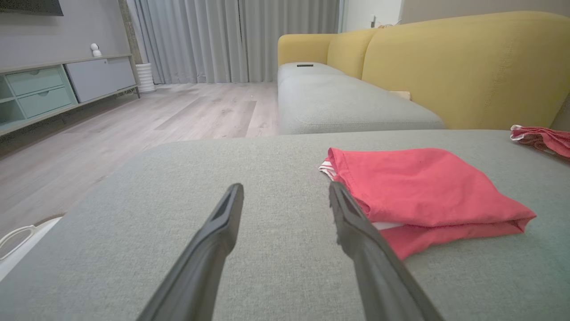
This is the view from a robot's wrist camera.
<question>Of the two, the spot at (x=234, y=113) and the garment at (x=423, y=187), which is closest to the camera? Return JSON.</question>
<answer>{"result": "garment at (x=423, y=187)"}</answer>
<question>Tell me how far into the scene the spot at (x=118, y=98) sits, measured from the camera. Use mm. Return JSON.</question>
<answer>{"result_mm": 2717}</answer>
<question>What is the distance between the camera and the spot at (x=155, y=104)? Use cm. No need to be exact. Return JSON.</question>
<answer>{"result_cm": 234}</answer>
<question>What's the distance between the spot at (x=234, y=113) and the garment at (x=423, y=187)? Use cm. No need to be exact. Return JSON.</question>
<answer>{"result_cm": 198}</answer>
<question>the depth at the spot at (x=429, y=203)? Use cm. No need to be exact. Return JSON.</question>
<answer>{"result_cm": 24}</answer>
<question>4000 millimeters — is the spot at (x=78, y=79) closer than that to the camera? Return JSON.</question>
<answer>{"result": true}</answer>
